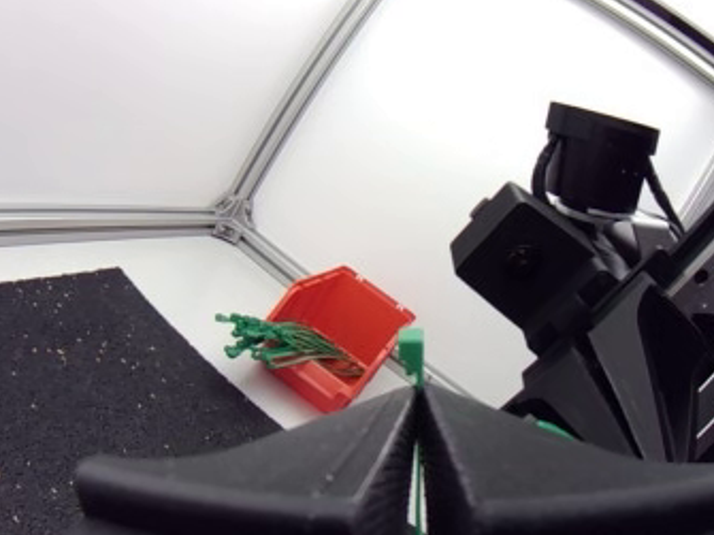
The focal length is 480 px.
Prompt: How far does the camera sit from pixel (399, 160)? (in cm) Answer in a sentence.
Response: The camera sees pixel (399, 160) at a depth of 84.3 cm.

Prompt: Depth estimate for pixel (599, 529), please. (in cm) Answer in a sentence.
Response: The range from the camera to pixel (599, 529) is 3.5 cm.

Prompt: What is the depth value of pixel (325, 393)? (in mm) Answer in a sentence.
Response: Measured from the camera, pixel (325, 393) is 560 mm away.

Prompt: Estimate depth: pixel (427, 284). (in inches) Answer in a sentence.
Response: In this image, the depth of pixel (427, 284) is roughly 33.2 in.

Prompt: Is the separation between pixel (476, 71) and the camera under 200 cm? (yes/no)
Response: Yes.

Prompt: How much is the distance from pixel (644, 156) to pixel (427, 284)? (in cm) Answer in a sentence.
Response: Pixel (427, 284) lies at a distance from pixel (644, 156) of about 63.1 cm.

